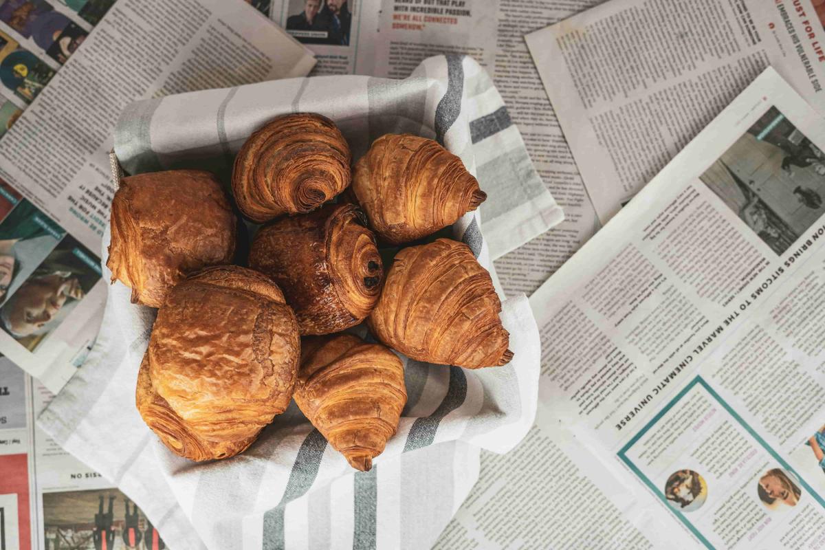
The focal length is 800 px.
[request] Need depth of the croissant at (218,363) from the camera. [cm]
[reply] About 47.2 cm.
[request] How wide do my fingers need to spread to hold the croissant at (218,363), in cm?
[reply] About 9.2 cm.
